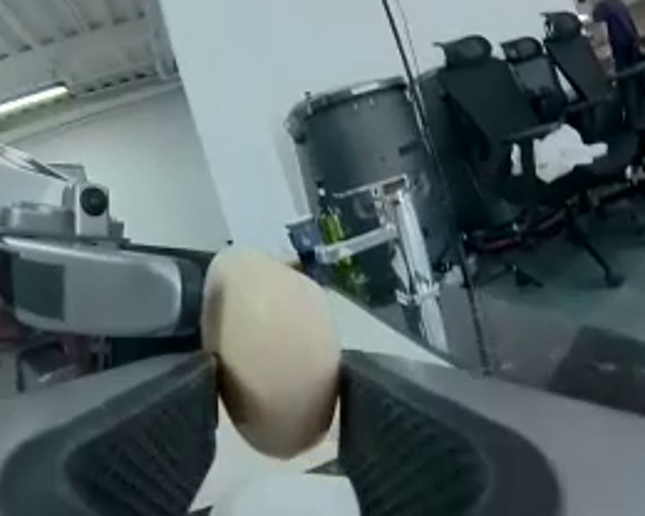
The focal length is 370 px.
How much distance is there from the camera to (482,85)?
5.215 feet

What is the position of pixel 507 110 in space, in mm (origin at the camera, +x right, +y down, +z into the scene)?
(882, -650, 1590)

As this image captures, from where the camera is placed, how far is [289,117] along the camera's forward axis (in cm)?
164.5

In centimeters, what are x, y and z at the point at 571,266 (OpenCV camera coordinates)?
(102.9, 7.2, 145.5)

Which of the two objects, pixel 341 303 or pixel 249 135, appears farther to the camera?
pixel 249 135

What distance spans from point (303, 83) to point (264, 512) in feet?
5.795

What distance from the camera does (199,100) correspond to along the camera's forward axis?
4.380 ft

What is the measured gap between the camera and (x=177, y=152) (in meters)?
4.365

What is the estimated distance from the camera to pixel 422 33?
2043 millimetres

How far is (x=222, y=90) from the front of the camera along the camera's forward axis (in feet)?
4.438

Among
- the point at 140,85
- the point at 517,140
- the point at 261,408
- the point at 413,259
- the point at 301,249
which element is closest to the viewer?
the point at 261,408

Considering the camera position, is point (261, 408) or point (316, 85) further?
point (316, 85)

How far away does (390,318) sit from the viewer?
1.775 feet

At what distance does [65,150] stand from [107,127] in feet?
2.036

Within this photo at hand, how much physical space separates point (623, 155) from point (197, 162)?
4319mm

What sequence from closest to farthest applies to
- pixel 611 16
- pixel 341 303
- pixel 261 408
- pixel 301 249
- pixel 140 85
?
1. pixel 261 408
2. pixel 341 303
3. pixel 301 249
4. pixel 611 16
5. pixel 140 85

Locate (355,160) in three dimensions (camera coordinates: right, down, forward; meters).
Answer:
(0.148, -0.413, 1.564)

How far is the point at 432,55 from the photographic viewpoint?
6.769ft

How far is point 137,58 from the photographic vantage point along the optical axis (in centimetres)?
364.0

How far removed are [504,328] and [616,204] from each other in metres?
1.926

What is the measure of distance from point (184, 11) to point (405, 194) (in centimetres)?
132.3

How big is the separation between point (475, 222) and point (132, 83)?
4430 millimetres

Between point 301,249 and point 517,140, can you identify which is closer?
point 301,249
